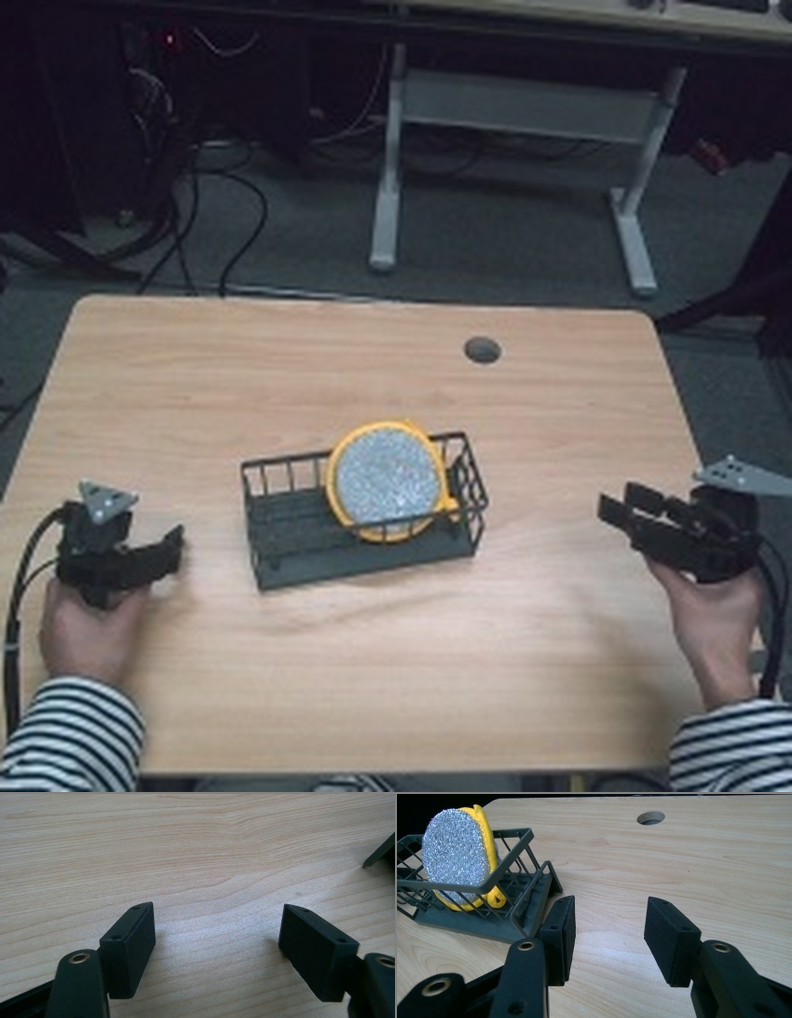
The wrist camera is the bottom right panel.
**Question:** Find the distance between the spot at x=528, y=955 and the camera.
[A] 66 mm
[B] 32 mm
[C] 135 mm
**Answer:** [A] 66 mm

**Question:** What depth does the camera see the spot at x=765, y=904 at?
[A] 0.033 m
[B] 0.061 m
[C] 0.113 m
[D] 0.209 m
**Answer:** [D] 0.209 m

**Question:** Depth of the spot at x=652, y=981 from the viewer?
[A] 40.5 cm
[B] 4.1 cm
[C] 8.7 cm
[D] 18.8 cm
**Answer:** [D] 18.8 cm

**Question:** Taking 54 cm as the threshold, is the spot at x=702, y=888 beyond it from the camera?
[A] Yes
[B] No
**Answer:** [B] No

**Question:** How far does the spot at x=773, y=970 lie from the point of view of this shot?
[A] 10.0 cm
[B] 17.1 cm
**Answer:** [B] 17.1 cm

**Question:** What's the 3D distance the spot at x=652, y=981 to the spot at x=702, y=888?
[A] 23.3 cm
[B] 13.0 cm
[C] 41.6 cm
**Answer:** [B] 13.0 cm

